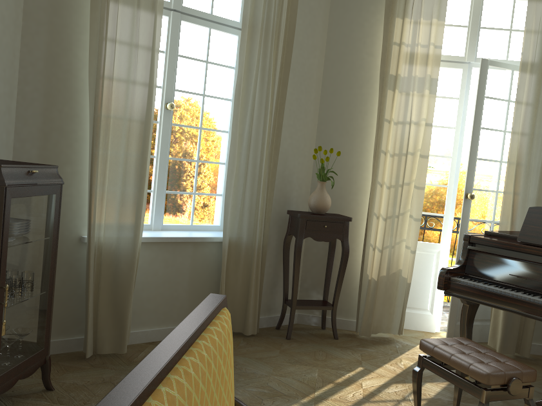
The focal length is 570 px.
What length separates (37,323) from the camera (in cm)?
329

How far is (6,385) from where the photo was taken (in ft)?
10.0

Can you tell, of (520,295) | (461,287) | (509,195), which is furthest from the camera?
(509,195)

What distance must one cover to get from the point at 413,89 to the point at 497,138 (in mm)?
992

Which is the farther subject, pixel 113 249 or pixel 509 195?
pixel 509 195

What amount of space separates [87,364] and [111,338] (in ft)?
0.83

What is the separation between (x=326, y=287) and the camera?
212 inches

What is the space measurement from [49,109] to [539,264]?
3.46 metres

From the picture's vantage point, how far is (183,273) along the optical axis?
475 cm

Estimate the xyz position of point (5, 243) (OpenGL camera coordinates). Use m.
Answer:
(-1.32, -0.20, -2.88)

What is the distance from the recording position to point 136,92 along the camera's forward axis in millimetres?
4101

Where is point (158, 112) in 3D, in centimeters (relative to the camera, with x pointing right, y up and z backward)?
(-94, 76, -478)

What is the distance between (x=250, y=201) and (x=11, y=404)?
235 cm

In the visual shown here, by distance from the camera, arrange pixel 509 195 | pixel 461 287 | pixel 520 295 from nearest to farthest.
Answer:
pixel 520 295 → pixel 461 287 → pixel 509 195

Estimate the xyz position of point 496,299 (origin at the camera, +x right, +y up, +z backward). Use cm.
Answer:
(149, -64, -375)

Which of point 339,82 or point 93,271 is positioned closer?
point 93,271

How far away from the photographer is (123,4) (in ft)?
13.2

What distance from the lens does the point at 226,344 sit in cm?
162

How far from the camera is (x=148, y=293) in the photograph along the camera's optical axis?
15.0ft

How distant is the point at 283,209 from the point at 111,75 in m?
2.04

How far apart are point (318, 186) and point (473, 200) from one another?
1517 millimetres

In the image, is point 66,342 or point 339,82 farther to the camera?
point 339,82

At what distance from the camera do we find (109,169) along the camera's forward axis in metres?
4.10
